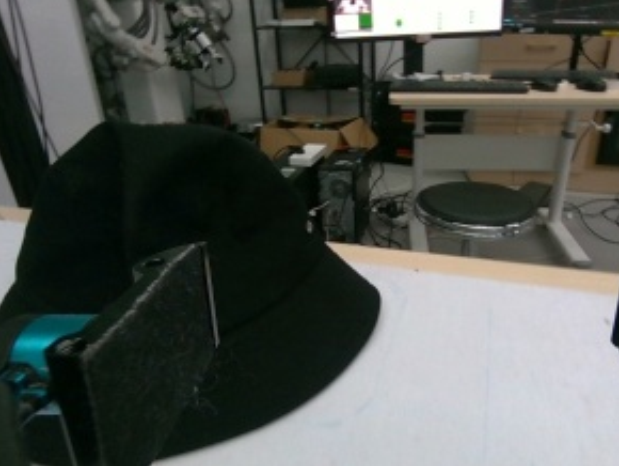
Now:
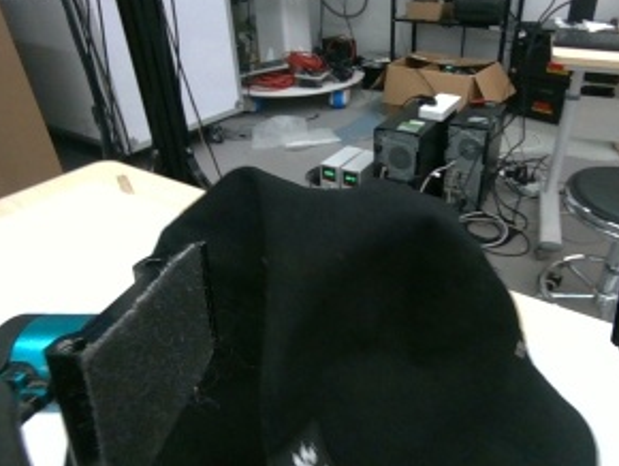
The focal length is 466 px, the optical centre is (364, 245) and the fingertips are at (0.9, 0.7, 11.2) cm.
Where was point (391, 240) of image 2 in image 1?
[205, 154]
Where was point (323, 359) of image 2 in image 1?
[168, 233]
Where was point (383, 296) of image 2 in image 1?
[206, 193]
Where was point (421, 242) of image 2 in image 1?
[224, 151]
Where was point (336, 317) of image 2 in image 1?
[174, 204]
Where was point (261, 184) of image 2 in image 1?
[117, 130]
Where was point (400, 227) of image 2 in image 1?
[207, 141]
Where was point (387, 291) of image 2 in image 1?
[209, 190]
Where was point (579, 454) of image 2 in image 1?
[361, 295]
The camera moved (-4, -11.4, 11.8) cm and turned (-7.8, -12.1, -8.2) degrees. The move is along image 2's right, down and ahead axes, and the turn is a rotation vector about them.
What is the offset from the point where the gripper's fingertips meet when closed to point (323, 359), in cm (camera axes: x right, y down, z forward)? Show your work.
Match in image 1: (168, 233)
Lens distortion: small
Corrected for the turn = (168, 233) rotated by (7.8, 12.1, 8.2) degrees = (281, 152)
Parallax in y = 152 - 359 = -207 px
Pixels from centre = 152 - 245 = -93 px
Depth = (focal length · move down - pixels from centre · move ahead) / parallax = (466 · (-11.4) - (-93) · 11.8) / (-207) = (-5312.4 - (-1097.4)) / (-207) = -4215 / (-207) = 20.4 cm
Right of the camera = (x - centre x) · depth / focal length = (323 - 364) · 20.4 / 466 = -1.8 cm
Down from the camera = (y - centre y) · depth / focal length = (359 - 245) · 20.4 / 466 = 5.0 cm
Offset = (right, down, depth) - fingertips = (-1.8, 5.0, 20.4) - (0.9, 0.7, 11.2) = (-2.7, 4.3, 9.2) cm
Would the fingertips close on that exact spot? no
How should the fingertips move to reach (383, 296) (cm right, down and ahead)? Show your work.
Match in image 1: (206, 193)
Lens distortion: small
Corrected for the turn = (206, 193) rotated by (7.8, 12.1, 8.2) degrees = (320, 116)
Parallax in y = 116 - 296 = -180 px
Pixels from centre = 116 - 245 = -129 px
Depth = (focal length · move down - pixels from centre · move ahead) / parallax = (466 · (-11.4) - (-129) · 11.8) / (-180) = (-5312.4 - (-1522.2)) / (-180) = -3790.2 / (-180) = 21.1 cm
Right of the camera = (x - centre x) · depth / focal length = (383 - 364) · 21.1 / 466 = 0.9 cm
Down from the camera = (y - centre y) · depth / focal length = (296 - 245) · 21.1 / 466 = 2.3 cm
Offset = (right, down, depth) - fingertips = (0.9, 2.3, 21.1) - (0.9, 0.7, 11.2) = (0.0, 1.6, 9.9) cm
Would the fingertips close on that exact spot? no
